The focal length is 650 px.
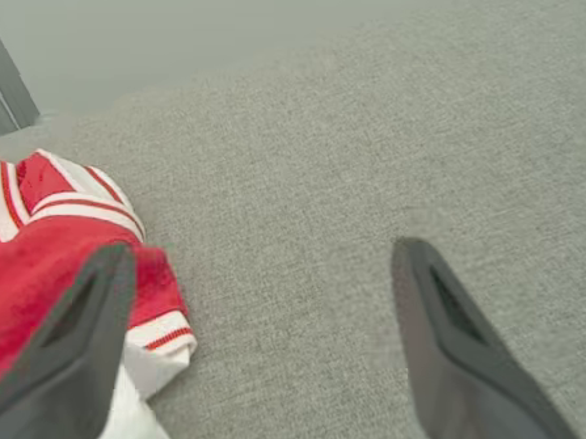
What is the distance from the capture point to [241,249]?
256mm

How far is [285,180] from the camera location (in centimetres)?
28.8

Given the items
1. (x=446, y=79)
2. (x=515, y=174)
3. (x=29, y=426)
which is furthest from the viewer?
(x=446, y=79)

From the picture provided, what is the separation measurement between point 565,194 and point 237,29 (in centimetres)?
55.4

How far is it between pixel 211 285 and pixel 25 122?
23.21 inches

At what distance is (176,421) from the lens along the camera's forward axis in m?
0.200

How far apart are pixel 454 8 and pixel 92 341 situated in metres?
0.386

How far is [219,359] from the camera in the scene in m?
0.215

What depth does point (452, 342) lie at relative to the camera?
0.086 metres

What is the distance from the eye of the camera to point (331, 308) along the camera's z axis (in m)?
0.224

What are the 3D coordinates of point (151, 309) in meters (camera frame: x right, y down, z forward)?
(-0.050, 0.032, 0.226)

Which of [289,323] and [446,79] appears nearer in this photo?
[289,323]

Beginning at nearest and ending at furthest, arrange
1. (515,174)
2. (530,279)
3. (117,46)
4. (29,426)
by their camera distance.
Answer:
(29,426) → (530,279) → (515,174) → (117,46)

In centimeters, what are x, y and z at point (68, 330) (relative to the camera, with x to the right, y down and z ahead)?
(-3.1, 1.5, 8.7)

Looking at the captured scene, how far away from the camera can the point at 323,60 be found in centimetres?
39.0

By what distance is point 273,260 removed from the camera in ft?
0.813

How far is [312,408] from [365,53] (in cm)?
24.7

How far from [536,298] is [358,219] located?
72 mm

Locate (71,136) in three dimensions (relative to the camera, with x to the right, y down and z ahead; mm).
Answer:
(-137, -51, 391)

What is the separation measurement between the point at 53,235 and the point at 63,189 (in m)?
0.044

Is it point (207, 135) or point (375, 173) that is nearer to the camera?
point (375, 173)

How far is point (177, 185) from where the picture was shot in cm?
30.4

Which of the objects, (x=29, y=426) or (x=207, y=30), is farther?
(x=207, y=30)
